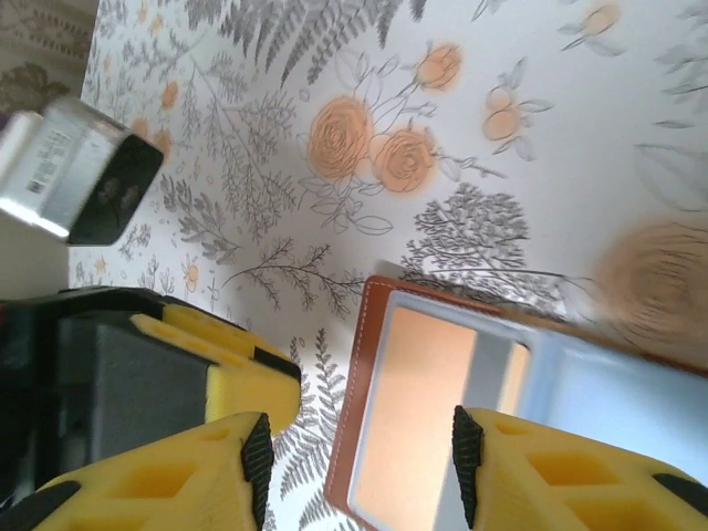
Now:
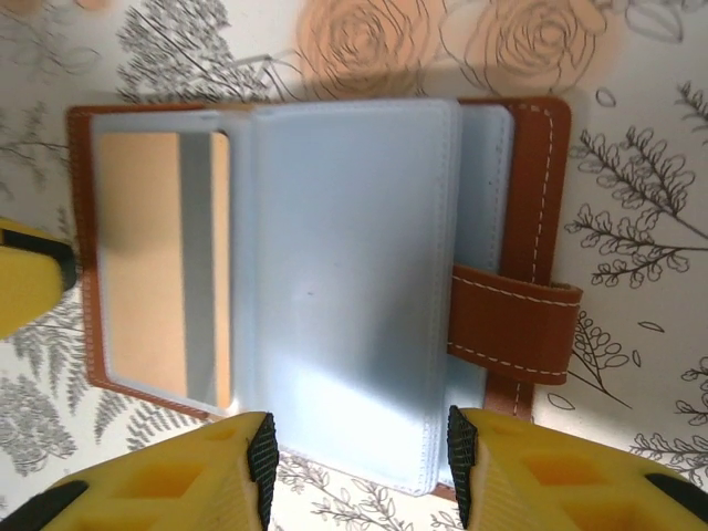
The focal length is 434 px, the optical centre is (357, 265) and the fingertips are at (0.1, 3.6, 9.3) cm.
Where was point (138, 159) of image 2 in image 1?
[428, 336]
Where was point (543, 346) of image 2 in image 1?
out of view
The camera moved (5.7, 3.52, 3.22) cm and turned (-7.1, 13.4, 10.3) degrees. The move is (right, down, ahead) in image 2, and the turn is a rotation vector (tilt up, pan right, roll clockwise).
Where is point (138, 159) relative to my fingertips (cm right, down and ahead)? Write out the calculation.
Same point in image 1: (428, 336)
Lens distortion: small
With the camera's turn undone = (428, 336) rotated by (7.1, -13.4, -10.3) degrees = (332, 277)
Disparity in x = 332 − 138 = 194 px
Pixels from centre = 332 − 357 = -25 px
Depth = (focal length × move right − pixels from centre × move ahead) / disparity = (434 × 5.7 − (-25) × 3.22) / 194 = (2473.8 − (-80.5)) / 194 = 2554.3 / 194 = 13.2 cm
Right of the camera = (x − centre x) × depth / focal length = (138 − 357) × 13.2 / 434 = -6.7 cm
Down from the camera = (y − centre y) × depth / focal length = (159 − 265) × 13.2 / 434 = -3.2 cm
From the fingertips = (right, down, depth) − fingertips = (-6.7, -3.2, 13.2) − (0.1, 3.6, 9.3) = (-6.8, -6.8, 3.9) cm
Between the fingers? no
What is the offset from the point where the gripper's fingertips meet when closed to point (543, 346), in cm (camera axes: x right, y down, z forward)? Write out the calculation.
Same point in image 1: out of view, so can't triangulate
Depth by eye ≈ 9.3 cm
Right of the camera = (x − centre x) × depth / focal length = (543 − 357) × 9.3 / 434 = 4.0 cm
Down from the camera = (y − centre y) × depth / focal length = (346 − 265) × 9.3 / 434 = 1.7 cm
From the fingertips = (right, down, depth) − fingertips = (4.0, 1.7, 9.3) − (0.1, 3.6, 9.3) = (3.9, -1.9, 0.0) cm
Between the fingers? maybe
